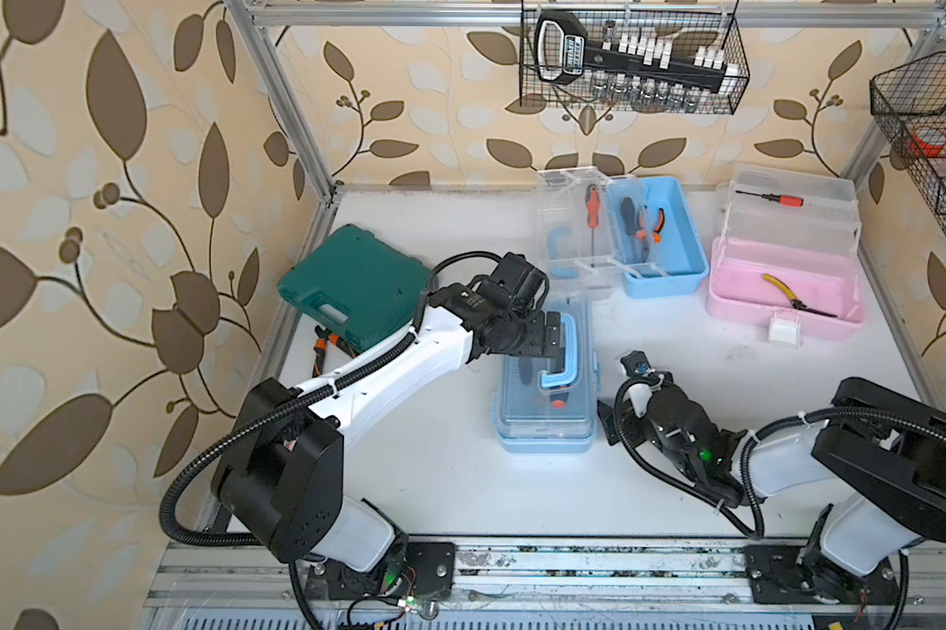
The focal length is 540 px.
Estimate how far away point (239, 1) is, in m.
0.906
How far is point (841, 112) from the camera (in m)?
1.096
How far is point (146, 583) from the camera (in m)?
0.745
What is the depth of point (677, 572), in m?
0.762
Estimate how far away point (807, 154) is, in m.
1.188
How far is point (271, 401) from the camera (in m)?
0.448
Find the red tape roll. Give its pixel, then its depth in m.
(930, 140), 0.820 m
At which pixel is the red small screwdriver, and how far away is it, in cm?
(794, 201), 104.2 cm
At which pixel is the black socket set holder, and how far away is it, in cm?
(564, 55), 88.0 cm
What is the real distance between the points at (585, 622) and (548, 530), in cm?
12.1
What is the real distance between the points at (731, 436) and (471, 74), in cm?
76.2
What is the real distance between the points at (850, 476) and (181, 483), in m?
0.535
